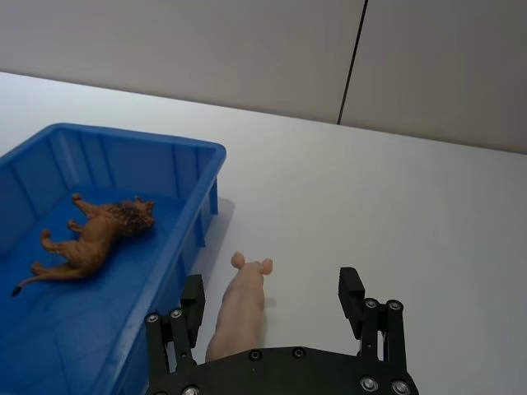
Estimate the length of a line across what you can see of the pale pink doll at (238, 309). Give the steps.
Real span ≈ 2.8 cm
Edges: (222, 305), (264, 317)
Span in pixels = √((264 - 222)² + (317 - 305)²) = 44 px
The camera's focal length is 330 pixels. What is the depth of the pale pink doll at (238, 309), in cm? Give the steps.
Distance = focal length · real span / span in pixels = 330 · 2.8 / 44 = 21.0 cm
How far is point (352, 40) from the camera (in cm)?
46.1
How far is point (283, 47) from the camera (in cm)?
48.6
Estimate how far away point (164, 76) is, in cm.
55.3
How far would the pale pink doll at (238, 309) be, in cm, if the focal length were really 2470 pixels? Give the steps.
Distance = focal length · real span / span in pixels = 2470 · 2.8 / 44 = 157.2 cm
